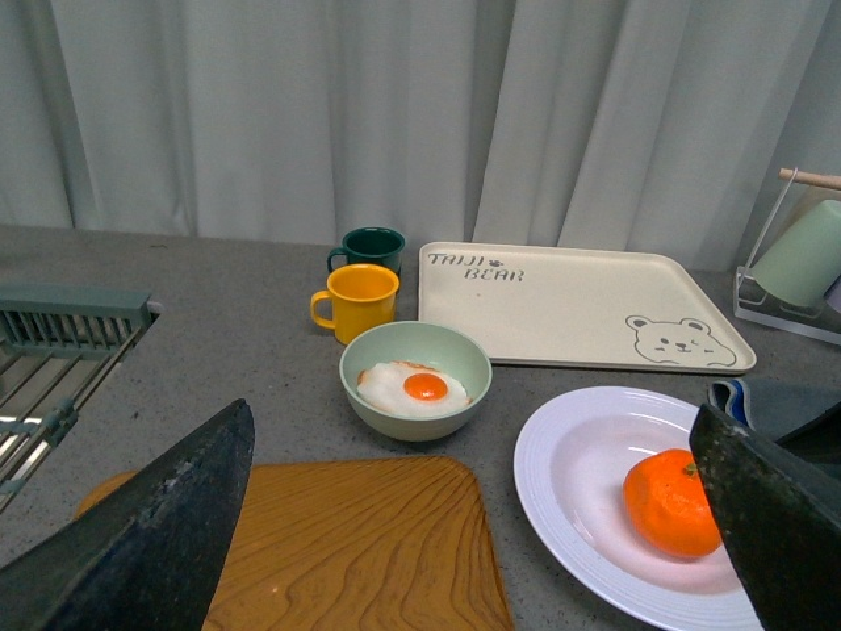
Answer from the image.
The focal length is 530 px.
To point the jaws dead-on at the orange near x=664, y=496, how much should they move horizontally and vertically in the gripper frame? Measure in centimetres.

right 15.9 centimetres and down 21.7 centimetres

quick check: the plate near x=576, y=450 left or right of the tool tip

right

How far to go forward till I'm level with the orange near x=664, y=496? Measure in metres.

about 0.173 metres

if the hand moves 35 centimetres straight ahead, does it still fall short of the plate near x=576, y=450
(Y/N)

N

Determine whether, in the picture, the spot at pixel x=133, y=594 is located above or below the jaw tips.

below

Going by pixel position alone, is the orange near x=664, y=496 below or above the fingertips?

below

